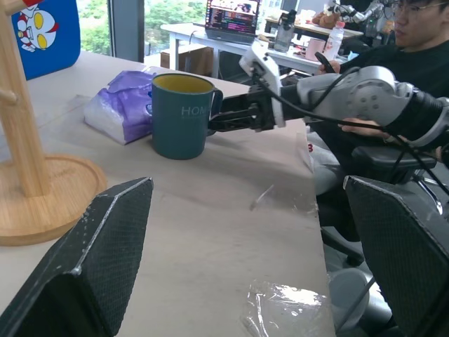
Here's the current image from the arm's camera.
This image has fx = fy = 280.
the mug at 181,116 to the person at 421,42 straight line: 90.6 cm
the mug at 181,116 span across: 6.8 cm
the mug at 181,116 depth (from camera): 32.4 cm
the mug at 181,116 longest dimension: 11.4 cm
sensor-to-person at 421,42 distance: 84.8 cm
